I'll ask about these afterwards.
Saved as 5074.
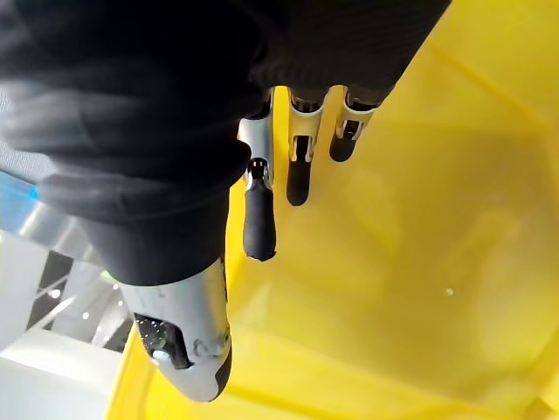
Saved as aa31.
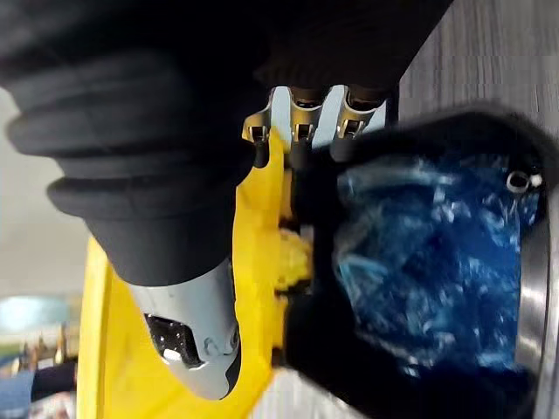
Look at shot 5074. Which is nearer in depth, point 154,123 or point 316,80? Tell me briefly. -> In the depth comparison of point 154,123 and point 316,80, the closer one is point 154,123.
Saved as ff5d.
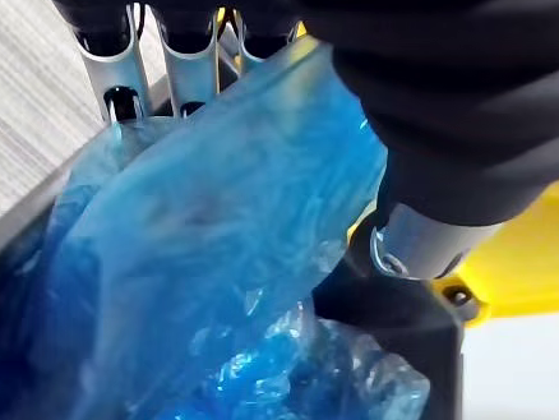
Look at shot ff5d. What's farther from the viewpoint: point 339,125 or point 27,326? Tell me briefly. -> Ranking point 339,125 and point 27,326 by depth, the farther comes out as point 27,326.
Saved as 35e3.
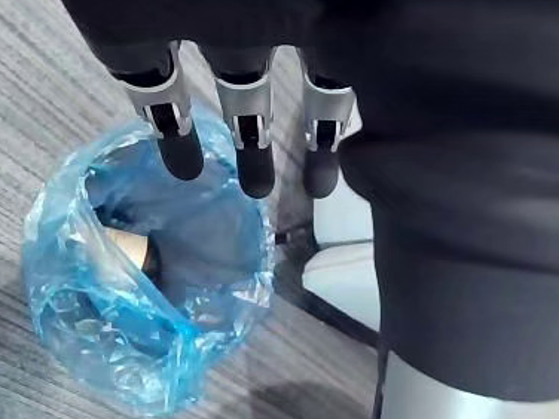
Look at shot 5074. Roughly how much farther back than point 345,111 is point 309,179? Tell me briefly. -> The difference in camera distance, point 309,179 minus point 345,111, is 2.4 centimetres.
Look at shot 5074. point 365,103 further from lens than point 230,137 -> Yes.
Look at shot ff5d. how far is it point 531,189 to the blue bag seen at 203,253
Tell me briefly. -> The distance of point 531,189 from the blue bag seen at 203,253 is about 8.7 centimetres.
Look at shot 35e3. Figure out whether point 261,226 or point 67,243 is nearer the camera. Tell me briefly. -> Between point 67,243 and point 261,226, the one more in the foreground is point 67,243.
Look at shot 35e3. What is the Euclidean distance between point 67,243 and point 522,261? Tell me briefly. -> In the real scene, point 67,243 and point 522,261 are separated by 37.0 centimetres, point to point.
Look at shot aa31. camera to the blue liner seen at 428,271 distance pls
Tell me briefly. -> The blue liner seen at 428,271 sits 38.4 centimetres from the camera.
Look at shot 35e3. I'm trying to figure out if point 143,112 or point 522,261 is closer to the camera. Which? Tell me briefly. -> Of point 143,112 and point 522,261, the one in front from the camera's view is point 522,261.
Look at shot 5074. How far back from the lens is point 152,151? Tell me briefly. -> The z-distance from the camera to point 152,151 is 4.5 centimetres.
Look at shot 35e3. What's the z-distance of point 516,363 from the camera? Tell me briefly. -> The estimated depth of point 516,363 from the camera is 6.4 centimetres.
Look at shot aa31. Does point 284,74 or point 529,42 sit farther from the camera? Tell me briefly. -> Comparing point 529,42 and point 284,74, the more distant object is point 529,42.
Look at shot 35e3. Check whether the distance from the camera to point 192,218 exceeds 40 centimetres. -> Yes.
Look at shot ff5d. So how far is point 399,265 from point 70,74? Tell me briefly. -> The 3D distance between point 399,265 and point 70,74 comes to 62.9 centimetres.
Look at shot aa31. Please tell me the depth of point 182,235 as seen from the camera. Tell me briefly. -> Point 182,235 is at a depth of 5.2 centimetres.
